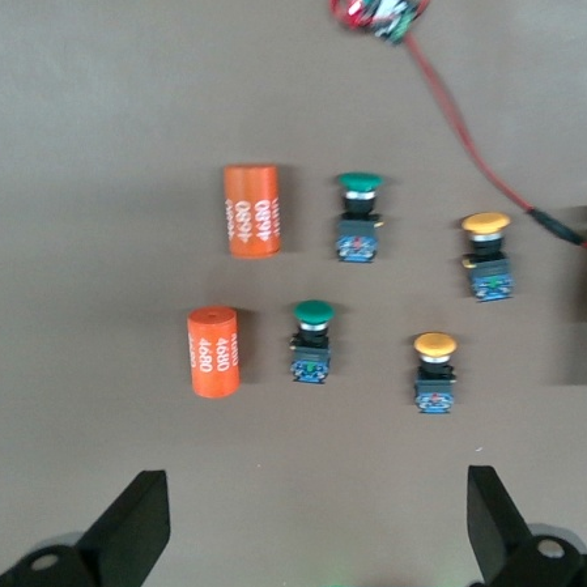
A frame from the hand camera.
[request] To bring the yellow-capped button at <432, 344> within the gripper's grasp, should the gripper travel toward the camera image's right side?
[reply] yes
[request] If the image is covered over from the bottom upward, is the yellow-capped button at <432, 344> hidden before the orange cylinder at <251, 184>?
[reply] yes
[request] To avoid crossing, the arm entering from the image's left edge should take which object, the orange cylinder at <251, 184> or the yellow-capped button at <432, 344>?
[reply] the orange cylinder
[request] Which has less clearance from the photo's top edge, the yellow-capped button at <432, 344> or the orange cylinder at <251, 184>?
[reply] the orange cylinder
